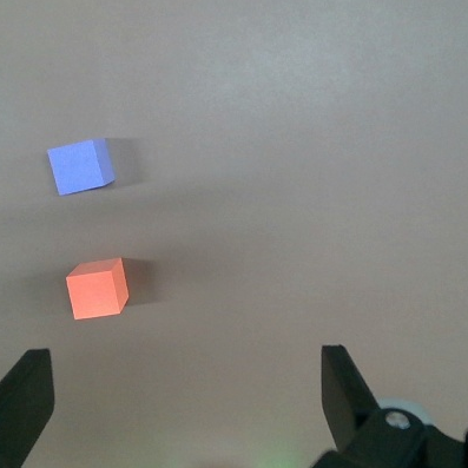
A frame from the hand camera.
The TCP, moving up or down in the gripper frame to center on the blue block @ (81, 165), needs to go 4 centimetres up.
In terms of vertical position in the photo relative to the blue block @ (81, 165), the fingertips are further down.
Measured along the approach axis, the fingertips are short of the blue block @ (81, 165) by 42 centimetres.
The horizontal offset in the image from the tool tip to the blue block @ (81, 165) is 16 centimetres left.
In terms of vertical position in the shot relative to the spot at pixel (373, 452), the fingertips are further up.
